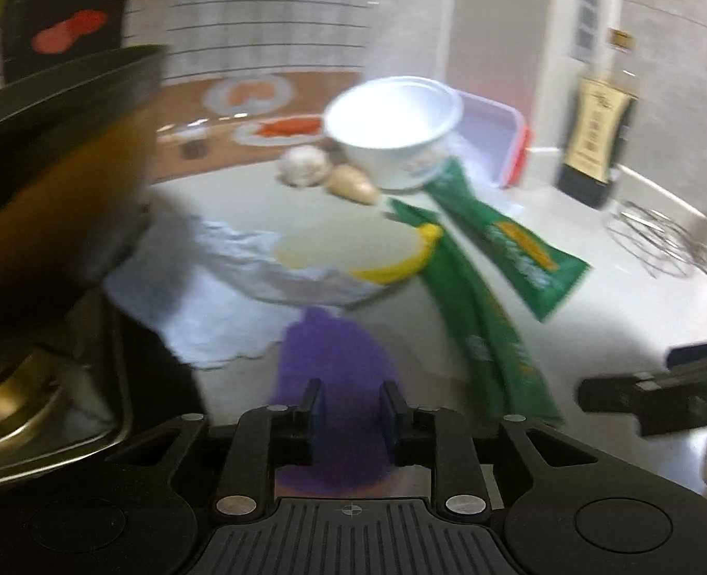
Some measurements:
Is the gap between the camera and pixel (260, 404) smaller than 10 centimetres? no
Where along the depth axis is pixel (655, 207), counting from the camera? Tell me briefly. Pixel (655, 207) is at a depth of 46.4 centimetres.
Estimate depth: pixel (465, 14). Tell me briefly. The camera is separated from pixel (465, 14) by 47.0 centimetres.
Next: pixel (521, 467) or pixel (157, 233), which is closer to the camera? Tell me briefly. Comparing pixel (521, 467) and pixel (157, 233), the smaller distance from the camera belongs to pixel (521, 467).
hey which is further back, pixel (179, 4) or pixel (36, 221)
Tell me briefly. Depth comparison of pixel (179, 4) and pixel (36, 221): the farther is pixel (179, 4).
